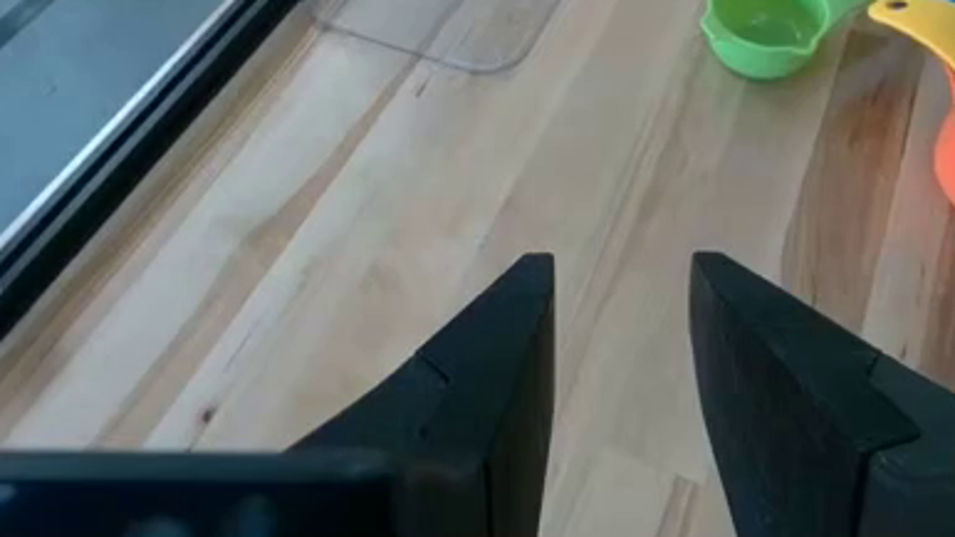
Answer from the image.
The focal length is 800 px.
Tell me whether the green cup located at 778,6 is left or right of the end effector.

right

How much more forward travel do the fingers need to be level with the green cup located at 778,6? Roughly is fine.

about 14 in

